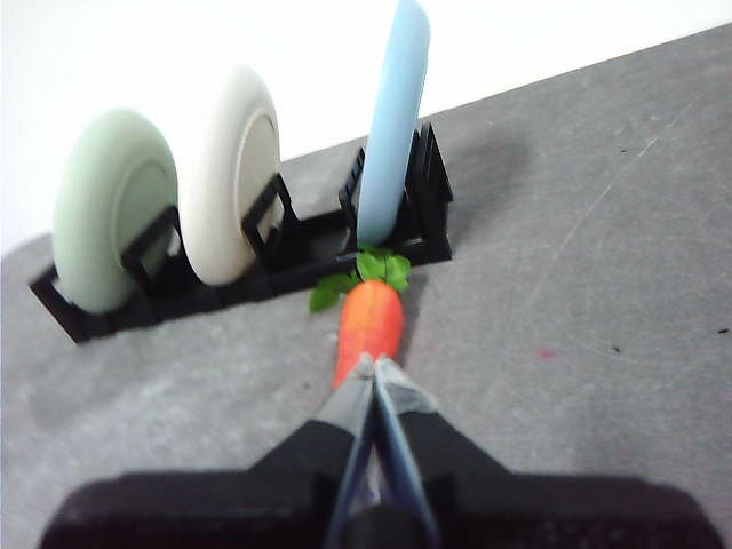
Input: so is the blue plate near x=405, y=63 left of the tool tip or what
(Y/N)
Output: N
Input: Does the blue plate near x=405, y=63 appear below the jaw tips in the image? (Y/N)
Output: N
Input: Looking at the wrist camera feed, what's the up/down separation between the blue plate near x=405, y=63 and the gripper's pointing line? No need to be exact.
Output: 8cm up
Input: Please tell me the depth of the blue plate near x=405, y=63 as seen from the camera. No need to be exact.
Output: 33cm
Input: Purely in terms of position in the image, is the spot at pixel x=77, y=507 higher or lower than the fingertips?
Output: lower
